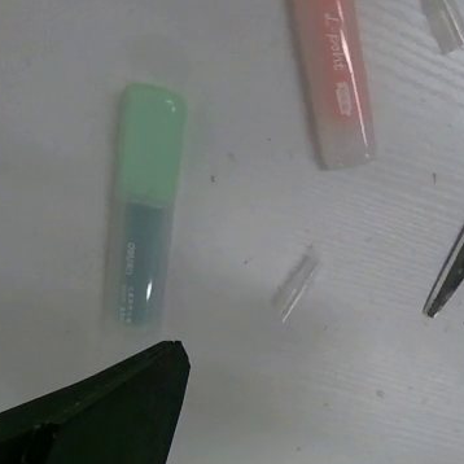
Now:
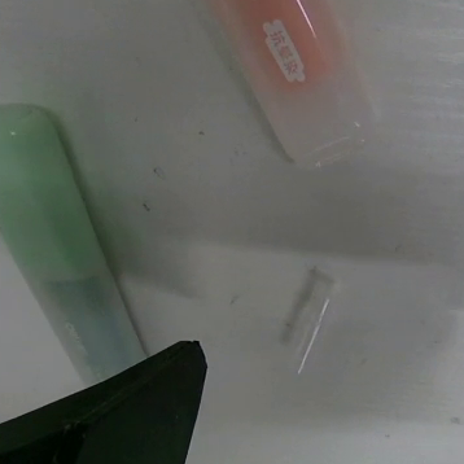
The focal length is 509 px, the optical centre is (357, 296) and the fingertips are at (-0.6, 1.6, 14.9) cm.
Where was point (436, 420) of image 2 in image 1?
[364, 391]
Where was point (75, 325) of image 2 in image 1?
[135, 246]
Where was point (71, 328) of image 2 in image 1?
[132, 247]
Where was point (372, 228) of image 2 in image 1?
[355, 224]
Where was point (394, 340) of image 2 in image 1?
[350, 312]
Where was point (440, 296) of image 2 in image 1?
[386, 280]
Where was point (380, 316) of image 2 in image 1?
[345, 291]
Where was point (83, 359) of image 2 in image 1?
[123, 278]
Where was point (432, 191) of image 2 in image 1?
[395, 205]
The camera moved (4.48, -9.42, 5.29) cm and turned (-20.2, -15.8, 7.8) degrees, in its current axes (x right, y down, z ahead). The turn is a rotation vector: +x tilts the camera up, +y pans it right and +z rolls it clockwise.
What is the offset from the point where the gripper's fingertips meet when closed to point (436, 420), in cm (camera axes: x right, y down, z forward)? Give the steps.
In image 1: (364, 391)
Lens distortion: small
Without the rotation = (364, 391) rotated by (20.2, 15.8, -7.8) degrees = (510, 197)
Disparity in y = 197 - 420 = -223 px
Pixels from centre = 197 - 296 = -99 px
Depth = (focal length * move down - pixels from centre * move ahead) / disparity = (509 * (-9.42) - (-99) * 5.29) / (-223) = (-4794.78 - (-523.71)) / (-223) = -4271.07 / (-223) = 19.2 cm
Right of the camera = (x - centre x) * depth / focal length = (436 - 357) * 19.2 / 509 = 3.0 cm
Down from the camera = (y - centre y) * depth / focal length = (420 - 296) * 19.2 / 509 = 4.7 cm
Offset = (right, down, depth) - fingertips = (3.0, 4.7, 19.2) - (-0.6, 1.6, 14.9) = (3.6, 3.1, 4.3) cm
Would closing now pinch that exact spot? no
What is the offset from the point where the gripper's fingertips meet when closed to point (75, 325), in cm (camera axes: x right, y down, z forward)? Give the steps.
In image 1: (135, 246)
Lens distortion: small
Without the rotation = (135, 246) rotated by (20.2, 15.8, -7.8) degrees = (259, 85)
Disparity in y = 85 - 325 = -240 px
Pixels from centre = 85 - 296 = -211 px
Depth = (focal length * move down - pixels from centre * move ahead) / disparity = (509 * (-9.42) - (-211) * 5.29) / (-240) = (-4794.78 - (-1116.19)) / (-240) = -3678.59 / (-240) = 15.3 cm
Right of the camera = (x - centre x) * depth / focal length = (75 - 357) * 15.3 / 509 = -8.5 cm
Down from the camera = (y - centre y) * depth / focal length = (325 - 296) * 15.3 / 509 = 0.9 cm
Offset = (right, down, depth) - fingertips = (-8.5, 0.9, 15.3) - (-0.6, 1.6, 14.9) = (-7.9, -0.7, 0.4) cm
Would closing now pinch that exact spot? no
